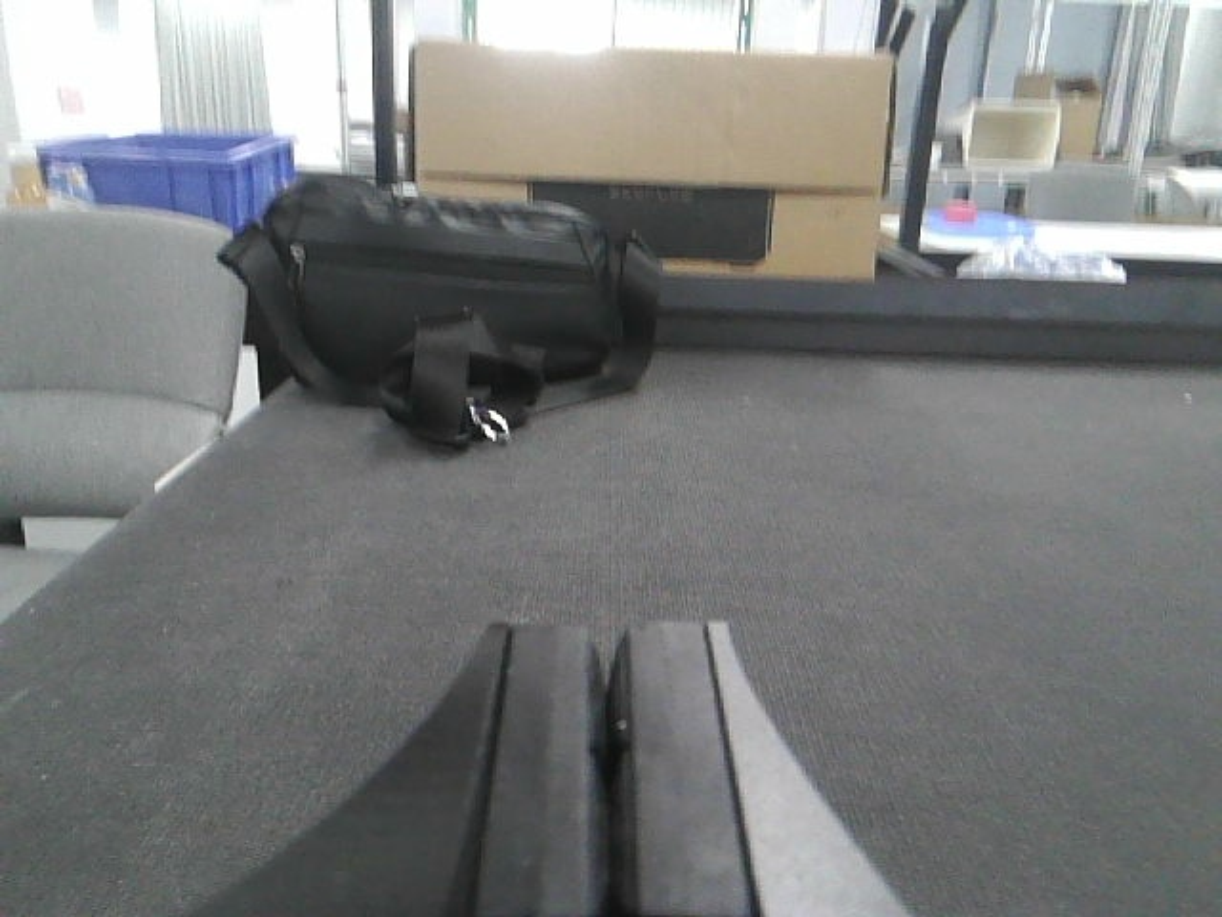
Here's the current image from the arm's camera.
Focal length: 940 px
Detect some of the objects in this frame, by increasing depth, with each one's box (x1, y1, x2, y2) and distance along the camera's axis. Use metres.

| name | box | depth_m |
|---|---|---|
| black shoulder bag | [218, 178, 661, 447] | 0.691 |
| cardboard box | [412, 42, 892, 277] | 0.896 |
| gray chair | [0, 208, 244, 621] | 1.158 |
| clear plastic bag | [46, 162, 95, 204] | 1.314 |
| blue plastic crate | [38, 134, 296, 231] | 1.400 |

